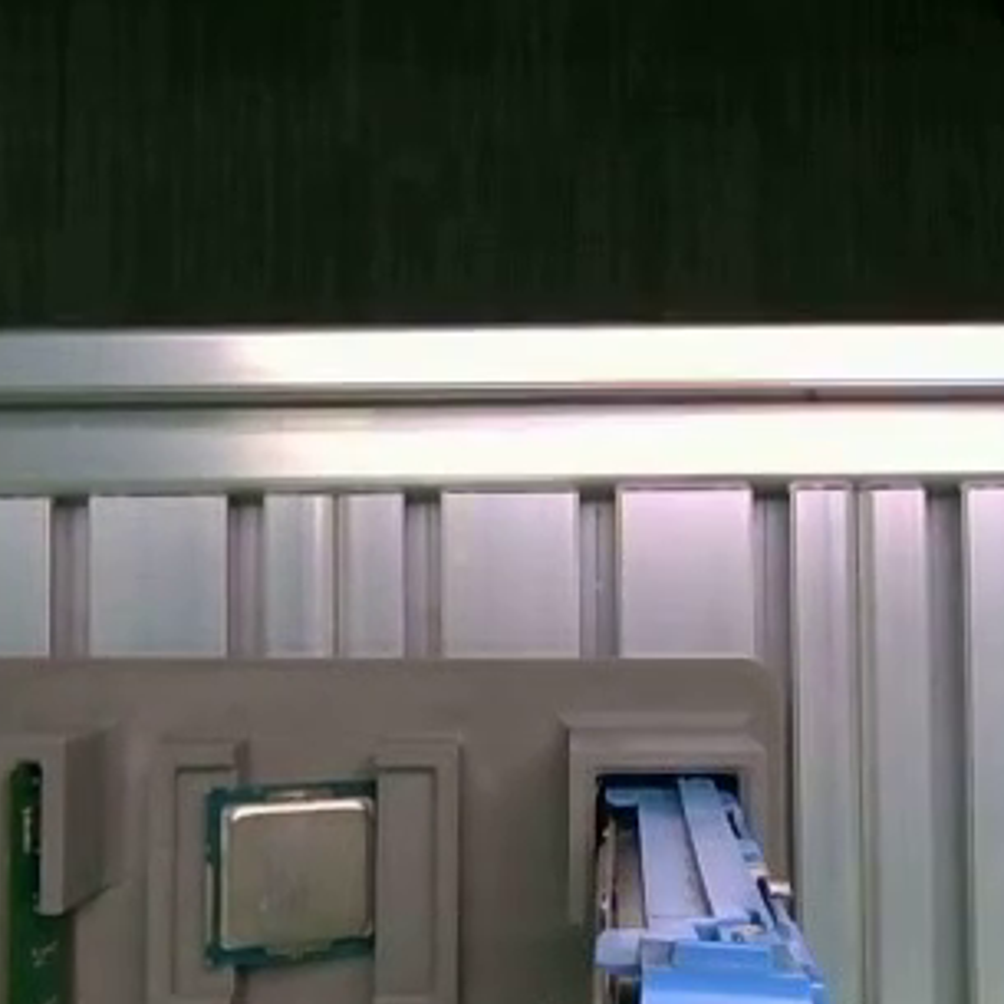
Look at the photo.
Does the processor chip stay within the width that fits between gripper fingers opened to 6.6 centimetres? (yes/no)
yes

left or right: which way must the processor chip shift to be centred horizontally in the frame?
right

